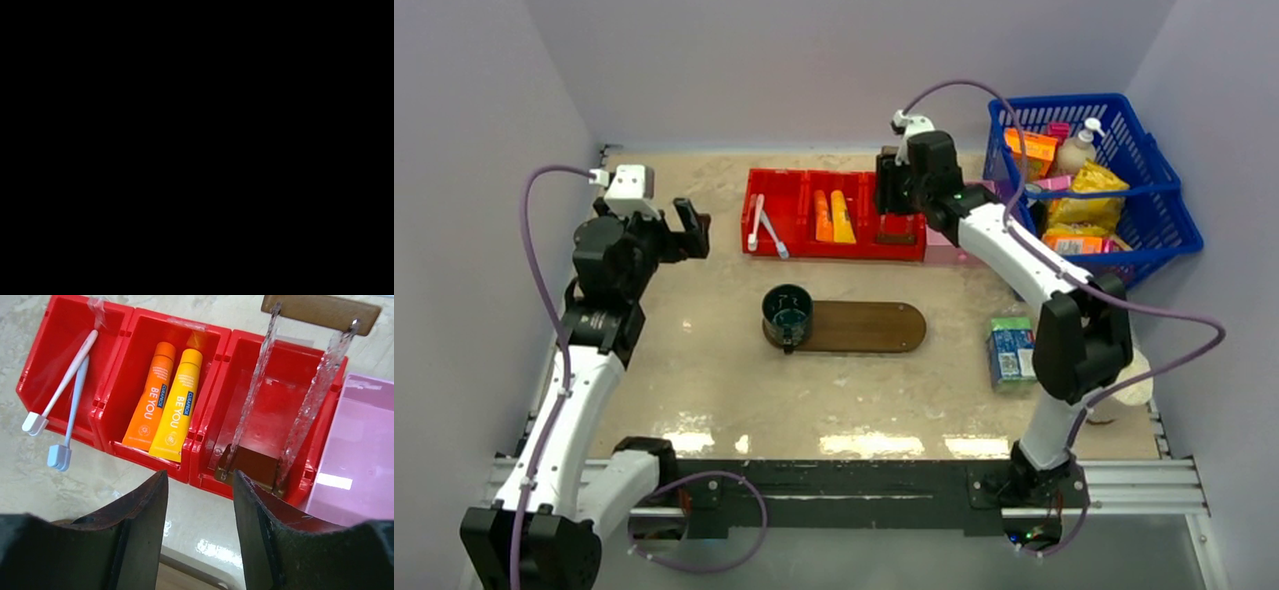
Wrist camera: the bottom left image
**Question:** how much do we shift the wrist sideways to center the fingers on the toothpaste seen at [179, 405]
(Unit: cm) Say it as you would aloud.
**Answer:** Left: three centimetres.

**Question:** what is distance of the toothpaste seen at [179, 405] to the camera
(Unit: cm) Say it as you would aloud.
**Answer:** Thirty centimetres.

